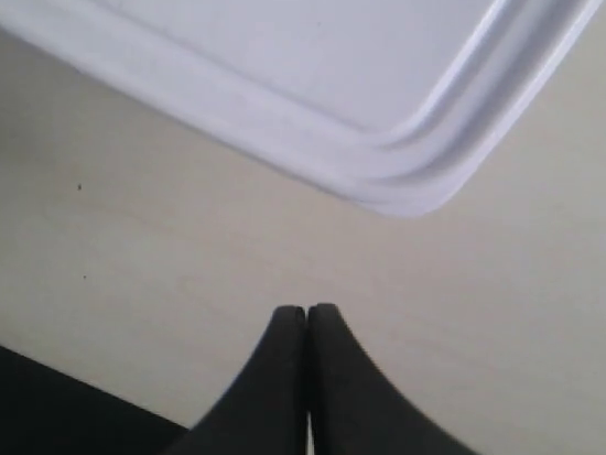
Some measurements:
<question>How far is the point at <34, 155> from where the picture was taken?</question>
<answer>19.4 centimetres, roughly.</answer>
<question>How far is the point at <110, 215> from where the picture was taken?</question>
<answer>19.7 centimetres, roughly.</answer>
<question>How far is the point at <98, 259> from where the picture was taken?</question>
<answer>20.4 centimetres, roughly.</answer>
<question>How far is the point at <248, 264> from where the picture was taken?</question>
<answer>19.5 centimetres, roughly.</answer>
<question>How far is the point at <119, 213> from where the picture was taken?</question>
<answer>19.6 centimetres, roughly.</answer>
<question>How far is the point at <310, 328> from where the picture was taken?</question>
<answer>10.5 centimetres, roughly.</answer>
